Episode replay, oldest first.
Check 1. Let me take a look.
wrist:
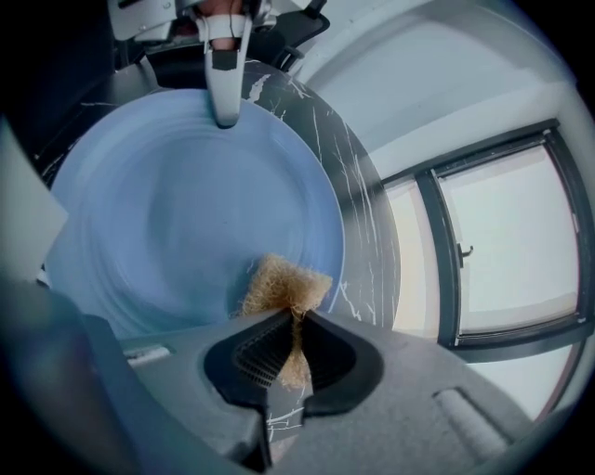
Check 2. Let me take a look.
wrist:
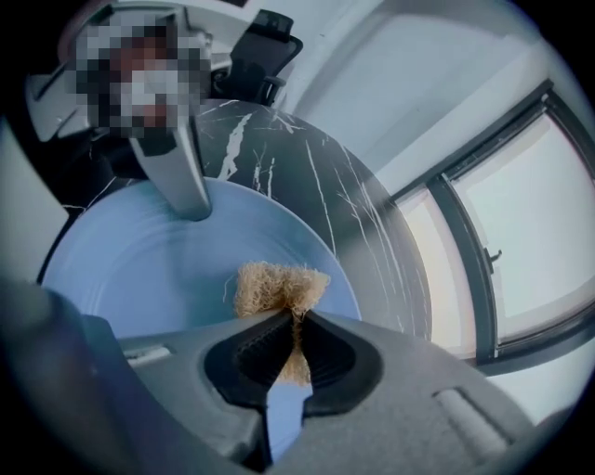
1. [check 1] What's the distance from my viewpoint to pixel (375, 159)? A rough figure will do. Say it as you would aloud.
fifty-one centimetres
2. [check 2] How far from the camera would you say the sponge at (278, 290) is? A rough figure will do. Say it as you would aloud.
eleven centimetres
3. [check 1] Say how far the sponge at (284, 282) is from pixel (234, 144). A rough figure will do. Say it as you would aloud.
fifteen centimetres
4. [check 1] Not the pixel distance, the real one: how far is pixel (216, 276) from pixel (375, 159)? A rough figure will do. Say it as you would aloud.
sixty-eight centimetres
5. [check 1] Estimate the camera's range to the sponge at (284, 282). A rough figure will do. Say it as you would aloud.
eleven centimetres
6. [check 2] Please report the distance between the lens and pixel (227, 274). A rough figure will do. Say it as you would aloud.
ten centimetres
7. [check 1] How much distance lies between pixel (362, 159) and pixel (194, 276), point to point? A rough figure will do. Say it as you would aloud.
fifty-two centimetres
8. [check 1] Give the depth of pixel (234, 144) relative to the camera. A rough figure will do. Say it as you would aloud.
thirteen centimetres
